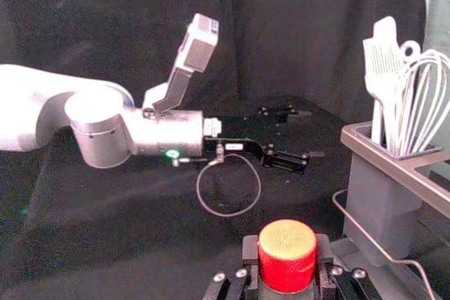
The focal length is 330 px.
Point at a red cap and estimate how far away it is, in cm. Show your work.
Pixel: (286, 241)
Edges: (287, 220), (287, 292)
Size in the image = 292 - 220 = 72 px
Real size ~ 3.0 cm
Depth = focal length * real size / size in the image = 330 * 3.0 / 72 = 13.8 cm
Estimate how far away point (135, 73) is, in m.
0.771
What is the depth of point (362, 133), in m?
0.312
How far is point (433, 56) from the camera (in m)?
0.240
